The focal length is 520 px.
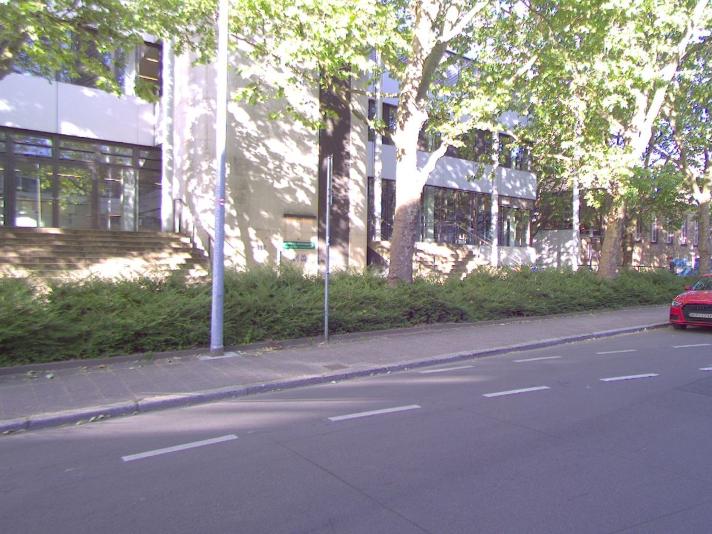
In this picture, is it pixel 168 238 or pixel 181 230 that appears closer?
pixel 168 238

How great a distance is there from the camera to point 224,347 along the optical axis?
8240mm

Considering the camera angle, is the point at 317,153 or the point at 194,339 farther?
the point at 317,153

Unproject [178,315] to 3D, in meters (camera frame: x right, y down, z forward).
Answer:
(-2.74, 0.72, 8.39)

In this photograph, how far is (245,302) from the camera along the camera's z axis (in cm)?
938

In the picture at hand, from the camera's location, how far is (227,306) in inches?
370

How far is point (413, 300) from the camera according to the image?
1077 cm

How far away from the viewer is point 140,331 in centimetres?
798

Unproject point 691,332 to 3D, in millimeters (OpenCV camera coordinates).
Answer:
(7705, 1452, 11453)

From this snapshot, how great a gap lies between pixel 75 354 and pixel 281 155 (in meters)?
11.5

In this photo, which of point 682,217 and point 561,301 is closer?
point 561,301

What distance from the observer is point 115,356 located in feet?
24.8

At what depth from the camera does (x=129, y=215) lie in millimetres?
20705

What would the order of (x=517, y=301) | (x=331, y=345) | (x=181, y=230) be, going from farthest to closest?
(x=181, y=230)
(x=517, y=301)
(x=331, y=345)

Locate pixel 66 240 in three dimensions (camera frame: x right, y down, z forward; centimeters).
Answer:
(-761, -67, 1449)

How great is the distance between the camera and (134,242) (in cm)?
1542

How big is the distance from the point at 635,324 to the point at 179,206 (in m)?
13.6

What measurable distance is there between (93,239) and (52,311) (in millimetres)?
7846

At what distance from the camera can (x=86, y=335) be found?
7.75 metres

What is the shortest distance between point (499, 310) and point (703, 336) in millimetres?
4399

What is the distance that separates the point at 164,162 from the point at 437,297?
10.1m

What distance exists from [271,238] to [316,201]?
2.15m

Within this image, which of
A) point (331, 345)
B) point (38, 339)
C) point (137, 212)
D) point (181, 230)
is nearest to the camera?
point (38, 339)
